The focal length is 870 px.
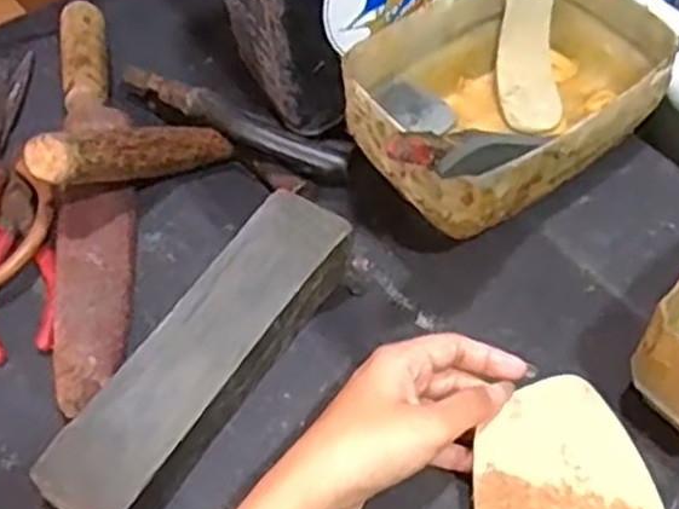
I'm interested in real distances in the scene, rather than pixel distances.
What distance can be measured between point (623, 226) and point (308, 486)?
0.250 meters

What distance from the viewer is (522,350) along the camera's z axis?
499 millimetres

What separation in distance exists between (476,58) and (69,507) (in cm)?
35.5

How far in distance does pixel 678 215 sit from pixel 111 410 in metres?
0.328

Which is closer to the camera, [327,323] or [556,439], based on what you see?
[556,439]

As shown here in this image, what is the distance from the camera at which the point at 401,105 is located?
52.4 cm

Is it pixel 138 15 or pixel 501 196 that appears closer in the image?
pixel 501 196

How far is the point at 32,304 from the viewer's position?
483mm

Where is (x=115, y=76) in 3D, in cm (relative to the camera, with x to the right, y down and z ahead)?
(-15.1, -12.0, 61.1)

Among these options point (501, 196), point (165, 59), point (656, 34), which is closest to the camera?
point (501, 196)

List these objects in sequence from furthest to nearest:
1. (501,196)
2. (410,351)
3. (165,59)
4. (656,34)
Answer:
(165,59) > (656,34) > (501,196) > (410,351)

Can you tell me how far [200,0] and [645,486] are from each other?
0.448m

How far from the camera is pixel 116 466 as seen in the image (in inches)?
15.64

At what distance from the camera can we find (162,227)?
52.0 cm

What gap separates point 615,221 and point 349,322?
0.543 ft

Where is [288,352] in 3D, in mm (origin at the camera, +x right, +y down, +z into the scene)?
(-26, 52, 462)

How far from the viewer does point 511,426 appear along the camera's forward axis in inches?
16.09

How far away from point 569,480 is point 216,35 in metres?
0.407

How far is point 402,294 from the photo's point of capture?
1.741ft

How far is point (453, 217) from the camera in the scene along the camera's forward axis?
46.4 cm

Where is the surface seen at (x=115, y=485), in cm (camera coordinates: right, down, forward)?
(-9.9, 10.3, 39.2)

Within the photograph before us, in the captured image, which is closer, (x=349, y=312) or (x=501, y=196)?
(x=501, y=196)

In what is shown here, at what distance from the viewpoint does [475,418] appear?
396mm
